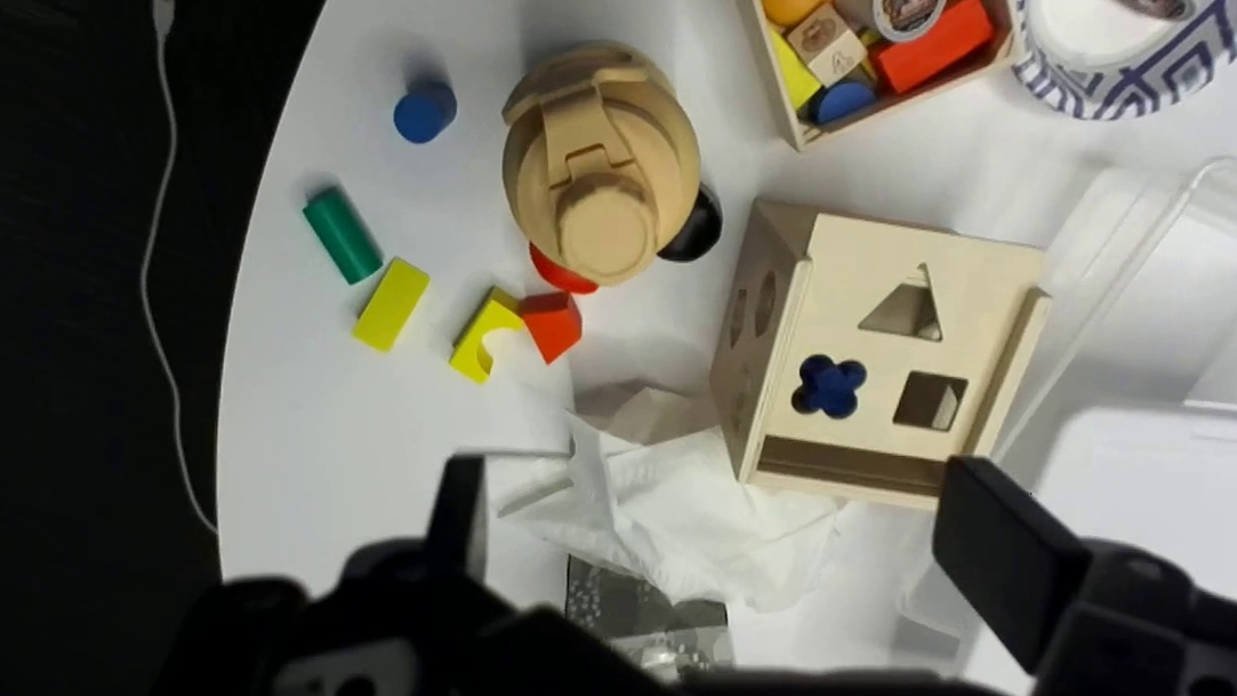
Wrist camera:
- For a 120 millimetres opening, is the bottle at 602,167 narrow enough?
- Yes
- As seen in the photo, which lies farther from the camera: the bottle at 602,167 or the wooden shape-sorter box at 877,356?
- The wooden shape-sorter box
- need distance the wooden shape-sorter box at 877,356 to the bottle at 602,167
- 23.5 centimetres
